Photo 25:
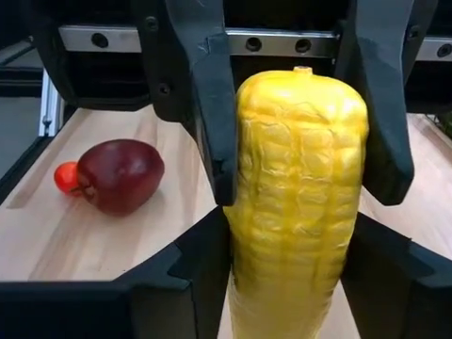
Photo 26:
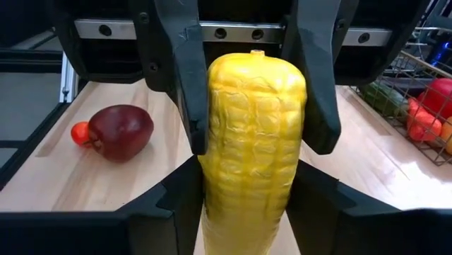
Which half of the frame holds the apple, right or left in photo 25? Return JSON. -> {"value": "left"}
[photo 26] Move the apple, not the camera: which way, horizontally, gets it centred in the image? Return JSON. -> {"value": "right"}
